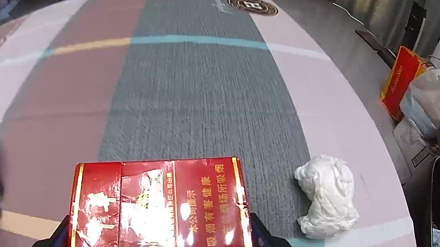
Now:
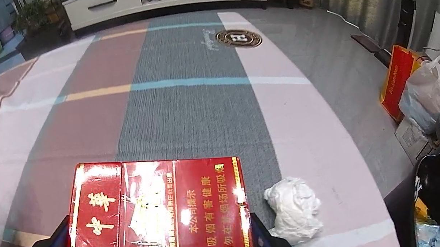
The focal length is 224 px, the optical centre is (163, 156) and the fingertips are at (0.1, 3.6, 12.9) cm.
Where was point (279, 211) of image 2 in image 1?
[318, 196]
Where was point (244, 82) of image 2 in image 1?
[261, 47]
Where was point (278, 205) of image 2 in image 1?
[317, 188]
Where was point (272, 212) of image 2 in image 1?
[304, 197]
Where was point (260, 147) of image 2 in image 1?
[284, 117]
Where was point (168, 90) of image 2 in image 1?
[175, 46]
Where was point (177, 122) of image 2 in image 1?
[186, 80]
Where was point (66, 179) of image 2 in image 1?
[47, 141]
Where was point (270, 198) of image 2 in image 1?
[305, 178]
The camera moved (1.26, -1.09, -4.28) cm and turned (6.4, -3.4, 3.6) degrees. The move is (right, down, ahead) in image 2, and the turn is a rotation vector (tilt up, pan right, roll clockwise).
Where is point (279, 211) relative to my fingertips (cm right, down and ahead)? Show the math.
Match in image 1: (318, 196)
Lens distortion: too large to triangulate
Depth ≈ 13.4 cm
Right of the camera ≈ 8.0 cm
Down from the camera ≈ 3.8 cm
From the fingertips = (right, down, depth) - fingertips = (8.0, 3.8, 13.4) - (0.1, 3.6, 12.9) = (7.9, 0.2, 0.5) cm
Between the fingers? no
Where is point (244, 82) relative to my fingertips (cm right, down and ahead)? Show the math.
Match in image 1: (261, 47)
Lens distortion: too large to triangulate
Depth ≈ 25.6 cm
Right of the camera ≈ 10.1 cm
Down from the camera ≈ -9.3 cm
From the fingertips = (right, down, depth) - fingertips = (10.1, -9.3, 25.6) - (0.1, 3.6, 12.9) = (10.0, -12.9, 12.7) cm
Between the fingers? no
